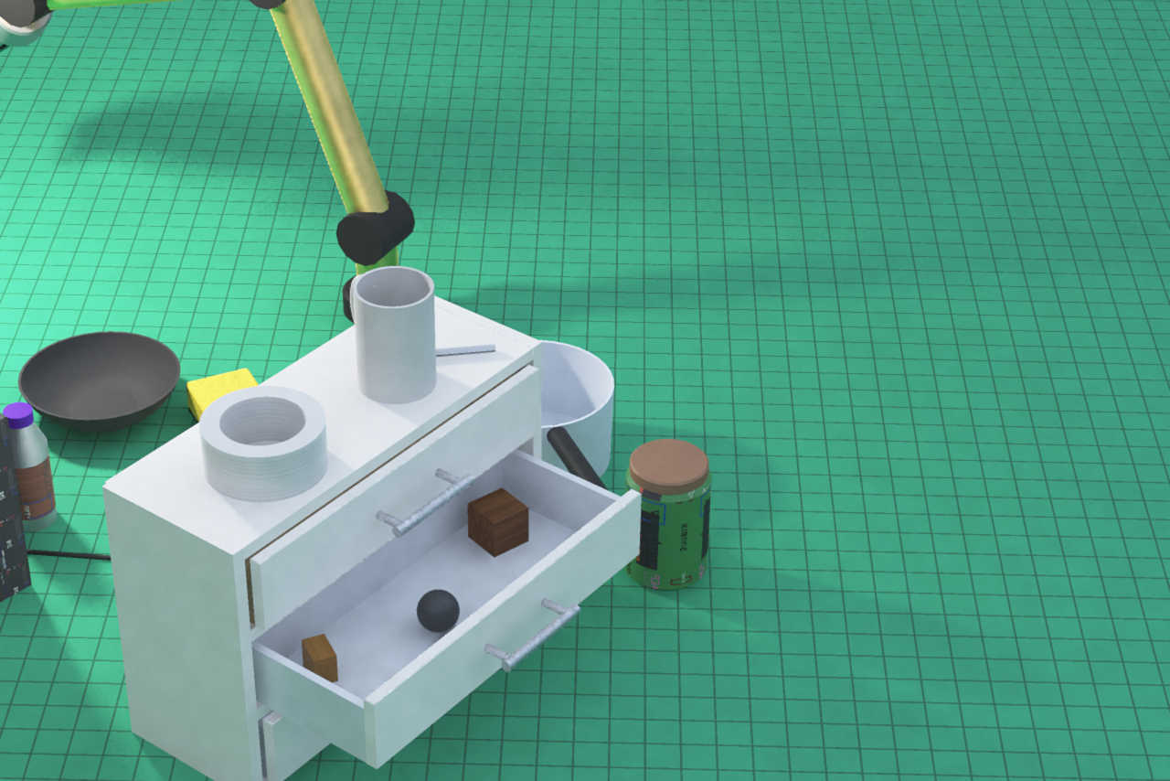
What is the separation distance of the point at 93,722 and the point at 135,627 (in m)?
0.151

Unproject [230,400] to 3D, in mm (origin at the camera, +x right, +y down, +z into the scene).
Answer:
(-314, 9, 2145)

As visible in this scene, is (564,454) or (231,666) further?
(564,454)

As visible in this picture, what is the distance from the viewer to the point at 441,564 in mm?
2320

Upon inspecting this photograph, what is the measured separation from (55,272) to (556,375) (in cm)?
68.6

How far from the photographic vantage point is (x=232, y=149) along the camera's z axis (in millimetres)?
3229

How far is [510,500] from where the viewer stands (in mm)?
2336

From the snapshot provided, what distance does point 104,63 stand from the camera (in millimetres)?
3435

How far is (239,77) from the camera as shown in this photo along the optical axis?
3.406 meters

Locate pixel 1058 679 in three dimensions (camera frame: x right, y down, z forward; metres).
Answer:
(0.461, 0.281, 2.357)

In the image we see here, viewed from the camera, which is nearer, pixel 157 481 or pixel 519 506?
pixel 157 481

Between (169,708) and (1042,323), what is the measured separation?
47.68 inches

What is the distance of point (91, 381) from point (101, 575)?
35.2cm

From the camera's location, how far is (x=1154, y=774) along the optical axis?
2247mm

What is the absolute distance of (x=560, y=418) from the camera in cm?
270.8

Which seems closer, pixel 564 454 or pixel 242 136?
pixel 564 454

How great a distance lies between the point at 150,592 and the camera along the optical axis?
2144 millimetres

